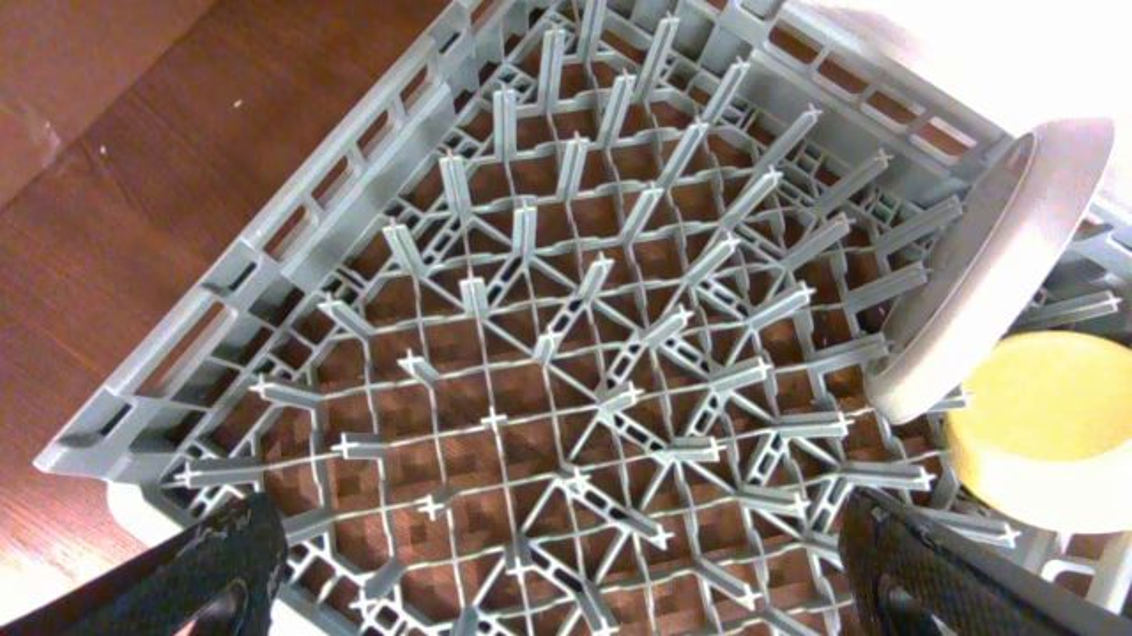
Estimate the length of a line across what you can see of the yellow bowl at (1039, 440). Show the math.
Physical size ≈ 11.3 cm
Edge pixels: (1039, 333), (1039, 525)
Size in pixels = 525 - 333 = 192 px
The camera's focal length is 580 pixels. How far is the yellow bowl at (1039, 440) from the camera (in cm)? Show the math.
Depth = focal length * physical size / size in pixels = 580 * 11.3 / 192 = 34.1 cm
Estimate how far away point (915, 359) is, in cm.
27.3
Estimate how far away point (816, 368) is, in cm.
40.1
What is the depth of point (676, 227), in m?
0.411
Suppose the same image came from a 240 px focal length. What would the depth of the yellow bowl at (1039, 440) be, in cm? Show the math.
Depth = focal length * physical size / size in pixels = 240 * 11.3 / 192 = 14.1 cm
